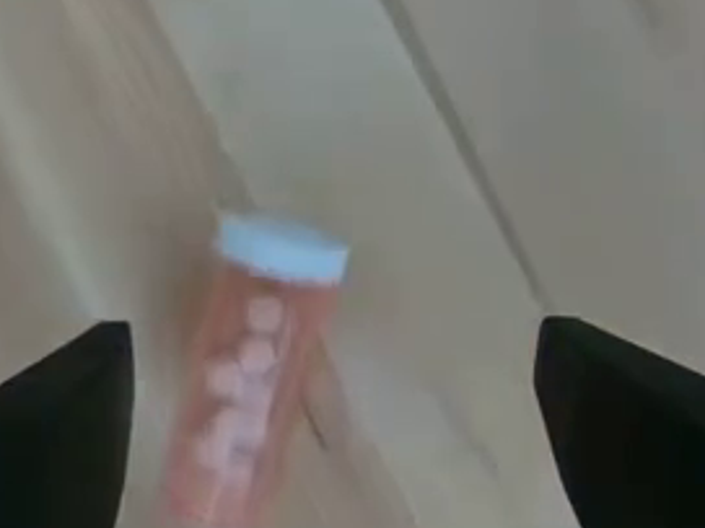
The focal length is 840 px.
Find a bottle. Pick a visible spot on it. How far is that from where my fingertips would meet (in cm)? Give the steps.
Where the fingertips would meet: pixel (334, 360), depth ≈ 11.0 cm
Bottle: pixel (247, 374), depth ≈ 18.5 cm
Ahead = object depth - fingertip depth = 18.5 - 11.0 = 7.5 cm
Right of the fingertips ≈ -1.2 cm
Down from the fingertips ≈ 1.6 cm
Total distance = √(ahead² + right² + down²) = √(7.5² + (-1.2)² + 1.6²) = 7.8 cm
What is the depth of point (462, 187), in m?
0.18
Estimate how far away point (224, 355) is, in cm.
18.6
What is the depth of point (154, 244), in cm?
18.8
